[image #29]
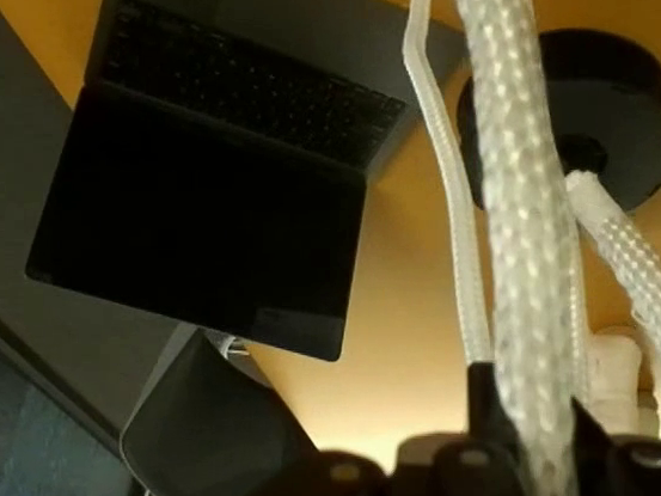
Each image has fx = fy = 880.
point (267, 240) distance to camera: 2.9 ft
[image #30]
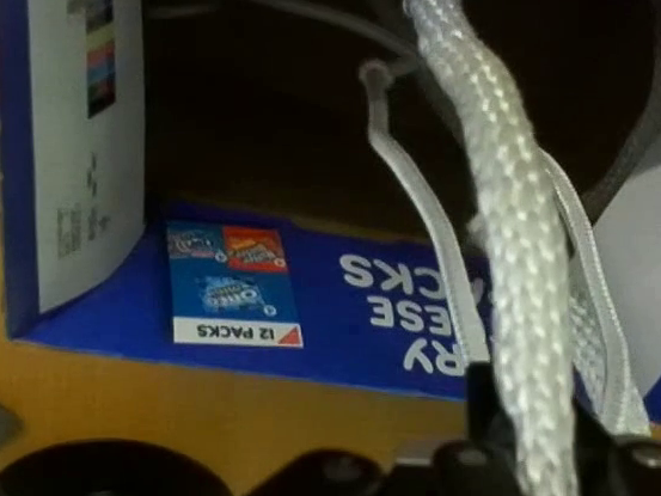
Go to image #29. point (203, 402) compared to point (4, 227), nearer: point (203, 402)
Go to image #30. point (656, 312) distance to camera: 1.0 ft
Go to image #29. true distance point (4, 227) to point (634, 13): 8.1 ft
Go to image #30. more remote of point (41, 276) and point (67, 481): point (67, 481)
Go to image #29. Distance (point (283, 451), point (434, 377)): 1.2 ft
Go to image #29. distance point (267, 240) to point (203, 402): 1.9 ft
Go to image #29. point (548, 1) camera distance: 2.5 ft
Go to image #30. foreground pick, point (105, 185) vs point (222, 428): point (105, 185)
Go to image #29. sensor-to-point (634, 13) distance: 2.5 ft
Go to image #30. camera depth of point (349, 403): 2.1 ft
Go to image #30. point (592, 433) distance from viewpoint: 0.5 ft
